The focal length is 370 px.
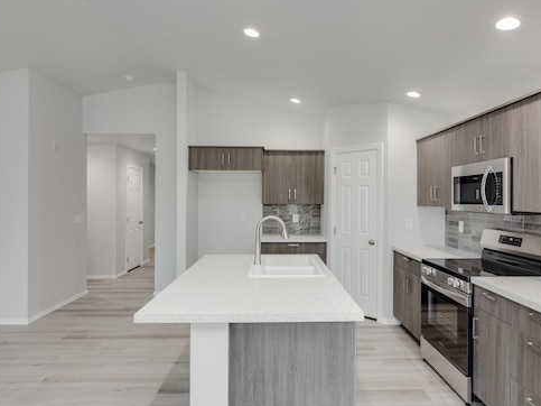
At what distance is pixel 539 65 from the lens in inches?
100

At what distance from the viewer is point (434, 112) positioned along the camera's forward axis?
408cm

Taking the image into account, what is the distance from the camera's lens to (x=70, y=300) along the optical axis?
201 inches

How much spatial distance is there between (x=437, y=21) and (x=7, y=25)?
355 cm

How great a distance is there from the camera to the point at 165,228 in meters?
5.25

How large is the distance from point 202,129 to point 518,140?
4.06 metres

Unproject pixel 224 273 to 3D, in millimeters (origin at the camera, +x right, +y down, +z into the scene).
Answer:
(-311, 479, 2547)

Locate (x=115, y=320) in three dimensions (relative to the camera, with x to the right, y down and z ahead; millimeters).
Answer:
(-1784, 1356, 4378)

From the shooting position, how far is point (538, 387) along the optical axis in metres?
1.83

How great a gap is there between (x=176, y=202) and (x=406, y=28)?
3520mm

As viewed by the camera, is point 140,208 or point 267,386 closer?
point 267,386

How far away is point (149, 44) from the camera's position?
12.7 ft

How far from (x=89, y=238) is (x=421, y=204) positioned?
5581 mm

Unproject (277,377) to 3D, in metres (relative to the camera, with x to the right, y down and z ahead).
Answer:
(0.04, 0.86, 1.84)

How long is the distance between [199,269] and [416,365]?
199 centimetres

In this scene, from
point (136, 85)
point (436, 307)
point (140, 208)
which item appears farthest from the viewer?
point (140, 208)

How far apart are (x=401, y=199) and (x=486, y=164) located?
4.56 feet

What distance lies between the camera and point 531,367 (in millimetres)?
1878

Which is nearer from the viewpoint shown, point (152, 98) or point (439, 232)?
point (439, 232)

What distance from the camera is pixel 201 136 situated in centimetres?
540

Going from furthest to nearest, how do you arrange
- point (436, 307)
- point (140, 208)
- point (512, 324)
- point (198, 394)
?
point (140, 208) > point (436, 307) > point (512, 324) > point (198, 394)

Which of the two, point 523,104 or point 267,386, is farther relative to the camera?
point 523,104

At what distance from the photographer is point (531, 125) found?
2229 millimetres
